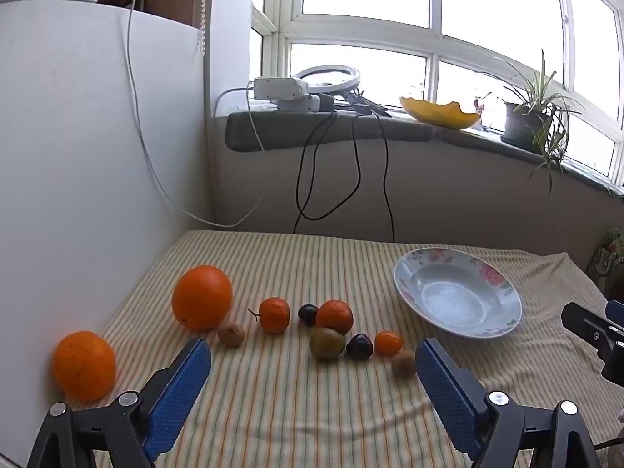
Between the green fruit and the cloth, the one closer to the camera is the cloth.
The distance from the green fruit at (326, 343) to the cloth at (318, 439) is 4 inches.
